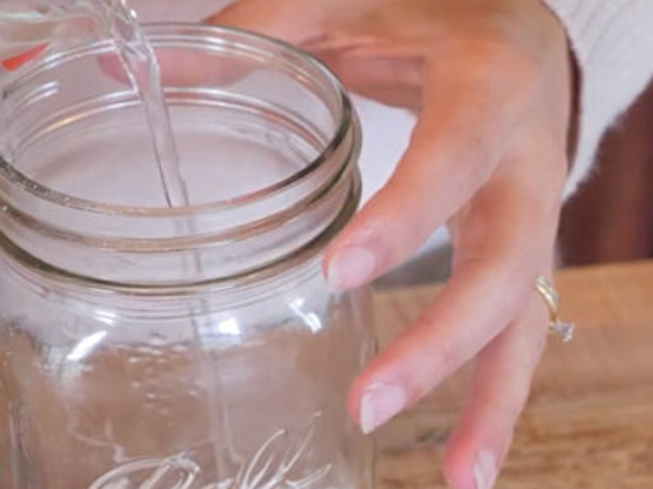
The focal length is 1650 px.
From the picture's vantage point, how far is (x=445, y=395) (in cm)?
71

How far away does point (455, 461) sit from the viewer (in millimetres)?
545

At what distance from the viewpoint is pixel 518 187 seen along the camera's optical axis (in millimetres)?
560

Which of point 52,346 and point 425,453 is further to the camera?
point 425,453

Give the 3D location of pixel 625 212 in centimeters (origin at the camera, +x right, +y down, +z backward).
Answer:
(29, -3, -160)

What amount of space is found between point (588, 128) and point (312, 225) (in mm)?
253

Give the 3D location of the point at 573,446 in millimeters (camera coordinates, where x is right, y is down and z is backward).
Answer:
(100, 82, -675)

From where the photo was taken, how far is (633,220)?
5.27 feet

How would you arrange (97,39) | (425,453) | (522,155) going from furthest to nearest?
1. (425,453)
2. (522,155)
3. (97,39)

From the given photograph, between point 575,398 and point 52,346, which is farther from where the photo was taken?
point 575,398

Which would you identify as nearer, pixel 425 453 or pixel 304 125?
pixel 304 125

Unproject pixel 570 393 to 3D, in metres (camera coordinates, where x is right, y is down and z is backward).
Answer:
(0.10, 0.06, -0.70)

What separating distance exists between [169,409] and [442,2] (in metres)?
0.20

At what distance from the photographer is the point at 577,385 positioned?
2.32 feet

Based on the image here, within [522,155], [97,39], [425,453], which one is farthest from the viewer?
[425,453]

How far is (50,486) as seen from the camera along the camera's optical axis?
531 millimetres

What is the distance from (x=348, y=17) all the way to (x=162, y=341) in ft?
0.58

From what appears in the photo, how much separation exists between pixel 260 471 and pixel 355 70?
0.59 ft

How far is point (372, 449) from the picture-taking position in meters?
0.56

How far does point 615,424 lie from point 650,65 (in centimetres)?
16

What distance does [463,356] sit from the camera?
518 mm

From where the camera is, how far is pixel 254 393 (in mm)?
523

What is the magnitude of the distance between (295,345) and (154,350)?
0.05 metres
